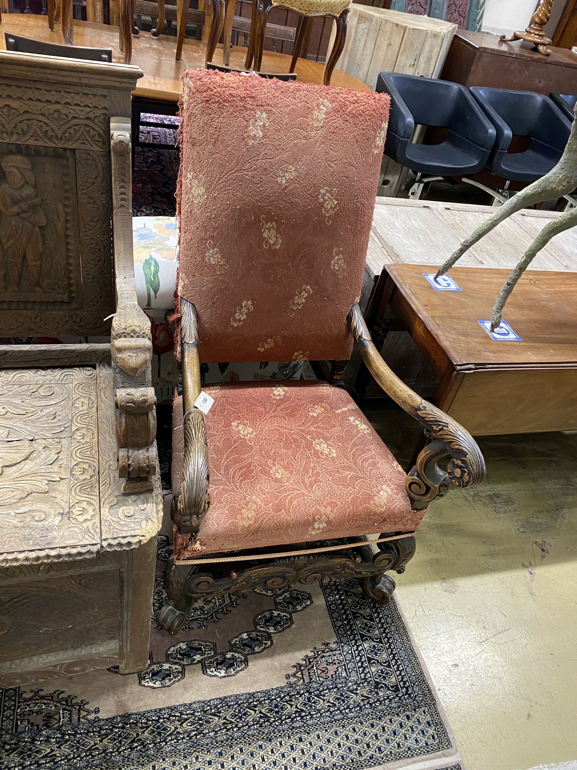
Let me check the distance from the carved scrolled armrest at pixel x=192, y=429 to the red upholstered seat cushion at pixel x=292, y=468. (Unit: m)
Around 0.26 m

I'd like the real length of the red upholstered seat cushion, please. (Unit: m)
Around 0.59 m

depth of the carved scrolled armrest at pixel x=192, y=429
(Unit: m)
Around 1.44 m

